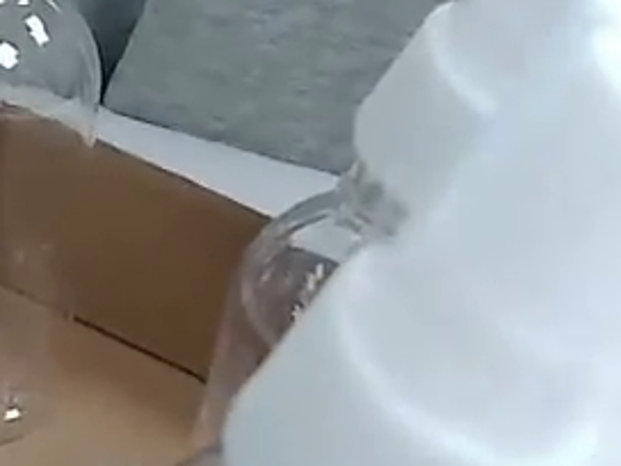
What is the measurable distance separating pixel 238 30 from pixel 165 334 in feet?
0.346

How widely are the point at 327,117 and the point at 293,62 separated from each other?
2.4 centimetres

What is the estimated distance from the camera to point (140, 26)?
324 mm

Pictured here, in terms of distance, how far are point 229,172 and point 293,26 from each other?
0.064 meters

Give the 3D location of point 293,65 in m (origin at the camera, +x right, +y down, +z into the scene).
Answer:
(-0.005, -0.050, 0.321)

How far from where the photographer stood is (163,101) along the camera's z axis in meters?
0.344

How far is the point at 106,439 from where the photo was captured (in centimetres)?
23.7

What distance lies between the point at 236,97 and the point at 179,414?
0.125 m

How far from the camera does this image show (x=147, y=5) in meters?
0.320

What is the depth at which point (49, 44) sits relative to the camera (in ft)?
0.609

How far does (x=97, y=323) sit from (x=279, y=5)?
0.354 feet

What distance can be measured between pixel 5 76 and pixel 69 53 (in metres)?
0.013

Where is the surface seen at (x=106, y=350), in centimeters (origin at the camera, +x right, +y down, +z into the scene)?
(-5.3, 3.0, 26.2)

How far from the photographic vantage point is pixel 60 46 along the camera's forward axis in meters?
0.188

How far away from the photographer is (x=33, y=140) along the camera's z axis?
193mm

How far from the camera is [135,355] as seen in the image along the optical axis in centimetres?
26.3

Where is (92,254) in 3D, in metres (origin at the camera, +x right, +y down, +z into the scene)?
(-0.054, 0.005, 0.256)

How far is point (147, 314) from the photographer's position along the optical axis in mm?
257
